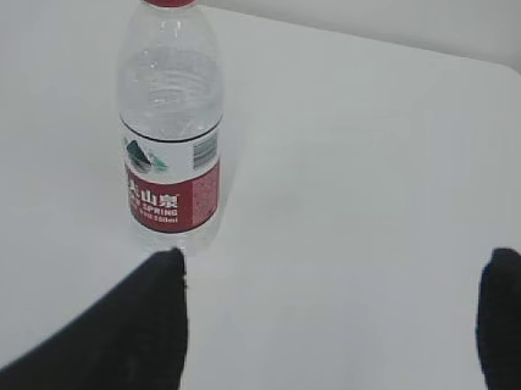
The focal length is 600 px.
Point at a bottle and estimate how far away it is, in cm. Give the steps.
Pixel: (171, 85)
Endpoints: (117, 102), (222, 102)
Apparent size = 222 - 117 = 105 px
Actual size ≈ 6.1 cm
Depth = focal length · actual size / apparent size = 600 · 6.1 / 105 = 34.9 cm
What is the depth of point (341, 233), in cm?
48.8
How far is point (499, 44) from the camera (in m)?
0.70
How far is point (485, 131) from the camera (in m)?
0.61
